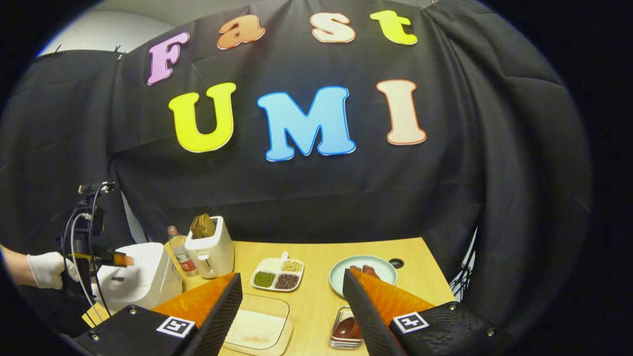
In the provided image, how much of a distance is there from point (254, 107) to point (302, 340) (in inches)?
34.43

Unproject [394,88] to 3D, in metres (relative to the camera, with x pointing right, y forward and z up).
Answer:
(0.333, 0.735, 0.420)

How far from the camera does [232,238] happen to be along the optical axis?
855mm

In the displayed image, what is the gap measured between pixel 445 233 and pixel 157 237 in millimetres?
1423

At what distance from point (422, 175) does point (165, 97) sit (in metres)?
1.216

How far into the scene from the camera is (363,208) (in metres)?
0.817

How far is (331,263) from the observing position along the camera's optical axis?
61.8cm

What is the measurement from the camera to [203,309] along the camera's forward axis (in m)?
0.073

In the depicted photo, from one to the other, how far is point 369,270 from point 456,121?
0.774 m

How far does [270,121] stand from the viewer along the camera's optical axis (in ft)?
2.494

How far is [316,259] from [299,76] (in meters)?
0.777

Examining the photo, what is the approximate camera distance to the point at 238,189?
0.811m

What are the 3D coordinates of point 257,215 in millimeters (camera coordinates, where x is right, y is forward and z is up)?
(-249, 834, -180)

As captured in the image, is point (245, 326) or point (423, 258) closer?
point (245, 326)

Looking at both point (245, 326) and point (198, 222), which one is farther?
point (198, 222)

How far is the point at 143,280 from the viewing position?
28.8 cm

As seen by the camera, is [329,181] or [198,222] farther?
[329,181]

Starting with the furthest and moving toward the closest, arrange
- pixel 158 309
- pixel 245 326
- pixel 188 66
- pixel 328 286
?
1. pixel 188 66
2. pixel 328 286
3. pixel 245 326
4. pixel 158 309

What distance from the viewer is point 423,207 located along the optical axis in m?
0.791

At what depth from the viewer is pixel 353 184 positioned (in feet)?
2.638

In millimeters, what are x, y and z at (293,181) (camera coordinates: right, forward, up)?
(-90, 808, -17)

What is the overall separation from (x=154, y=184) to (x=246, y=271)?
681 mm

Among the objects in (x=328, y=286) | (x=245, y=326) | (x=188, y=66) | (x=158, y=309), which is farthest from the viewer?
(x=188, y=66)
